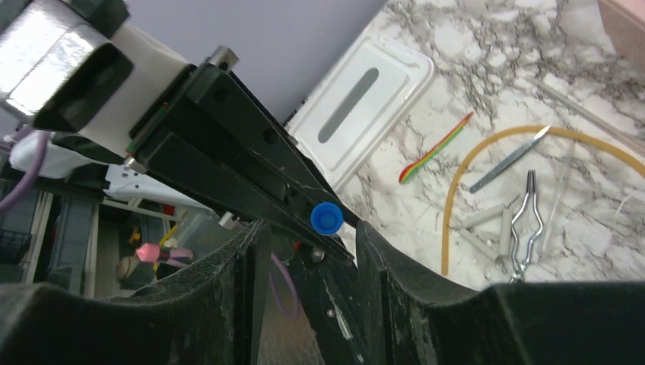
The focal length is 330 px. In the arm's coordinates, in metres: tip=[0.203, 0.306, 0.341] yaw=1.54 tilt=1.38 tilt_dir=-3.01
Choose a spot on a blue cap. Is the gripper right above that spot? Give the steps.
Blue cap: at (325, 213)
Where the gripper would land: (504, 294)
Gap right in the picture ≈ -0.013 m
Gap up in the picture ≈ 0.017 m
Picture right, in the arm's axes = (cos(yaw), sin(yaw)) = (cos(1.54), sin(1.54)) = (0.031, 1.000)
Picture up, in the arm's axes = (-sin(yaw), cos(yaw)) = (-1.000, 0.031)
Move = gap right × picture right + gap up × picture up = -0.013 × (0.031, 1.000) + 0.017 × (-1.000, 0.031) = (-0.017, -0.012) m
Target = tip + move = (0.203, 0.306) + (-0.017, -0.012) = (0.186, 0.294) m
Length of the move = √((-0.017)² + (-0.012)²) = 0.021 m
Lined up (within 0.02 m)? 0.021 ≥ 0.02, so no
